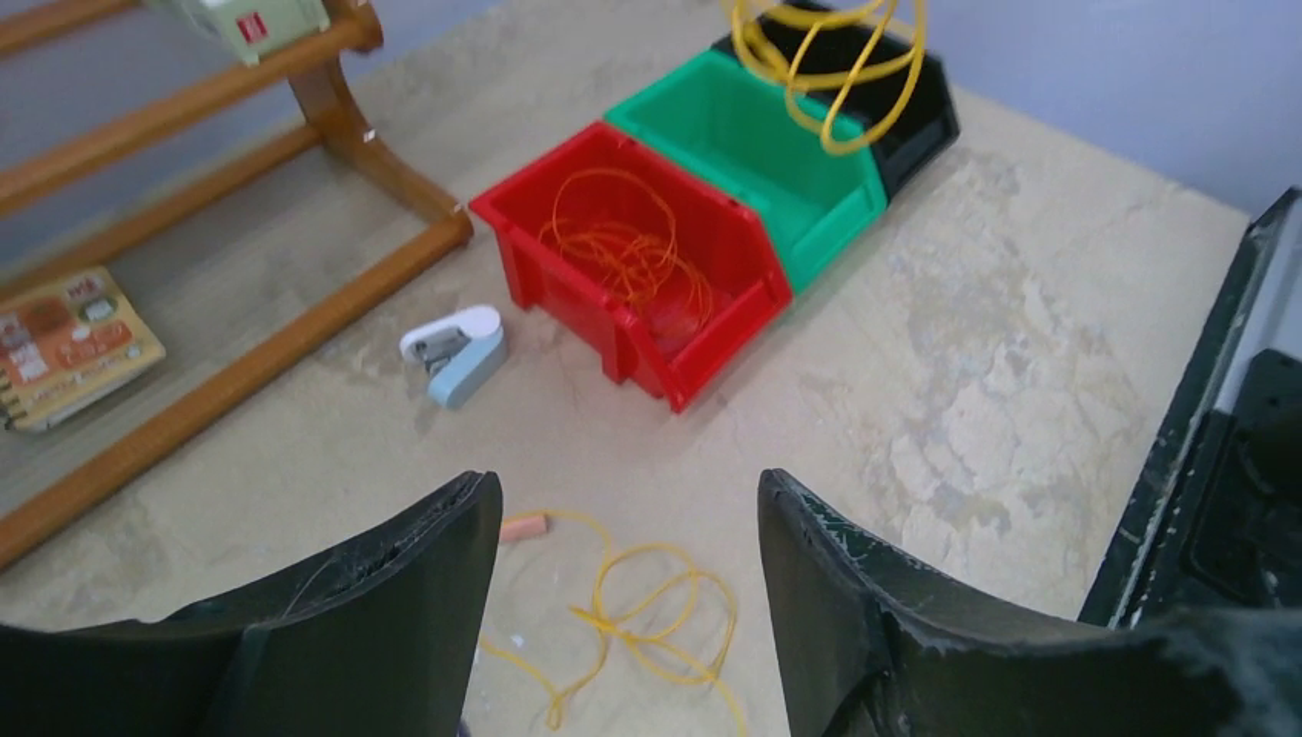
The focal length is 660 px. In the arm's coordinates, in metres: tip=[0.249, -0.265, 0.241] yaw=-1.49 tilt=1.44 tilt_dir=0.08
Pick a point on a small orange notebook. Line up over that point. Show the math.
Small orange notebook: at (79, 344)
Going straight down, the gripper lands at: (637, 679)
Gap right in the image ≈ -0.349 m
Gap up in the image ≈ 0.180 m
Image right, in the arm's axes = (cos(yaw), sin(yaw)) = (cos(-1.49), sin(-1.49)) = (0.081, -0.997)
Image up, in the arm's axes = (-sin(yaw), cos(yaw)) = (0.997, 0.081)
Move = gap right × image right + gap up × image up = -0.349 × (0.081, -0.997) + 0.180 × (0.997, 0.081) = (0.151, 0.363) m
New position = tip + move = (0.249, -0.265) + (0.151, 0.363) = (0.400, 0.098) m
Length of the move = √(0.151² + 0.363²) = 0.393 m
Lined up before the move (within 0.02 m)? 0.393 ≥ 0.02, so no
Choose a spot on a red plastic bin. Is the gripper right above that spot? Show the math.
Red plastic bin: at (725, 246)
Going straight down, the gripper lands at: (637, 679)
Gap right in the image ≈ 0.053 m
Gap up in the image ≈ 0.259 m
Image right, in the arm's axes = (cos(yaw), sin(yaw)) = (cos(-1.49), sin(-1.49)) = (0.081, -0.997)
Image up, in the arm's axes = (-sin(yaw), cos(yaw)) = (0.997, 0.081)
Move = gap right × image right + gap up × image up = 0.053 × (0.081, -0.997) + 0.259 × (0.997, 0.081) = (0.263, -0.032) m
New position = tip + move = (0.249, -0.265) + (0.263, -0.032) = (0.512, -0.297) m
Length of the move = √(0.263² + (-0.032)²) = 0.265 m
Lined up (within 0.02 m)? 0.265 ≥ 0.02, so no
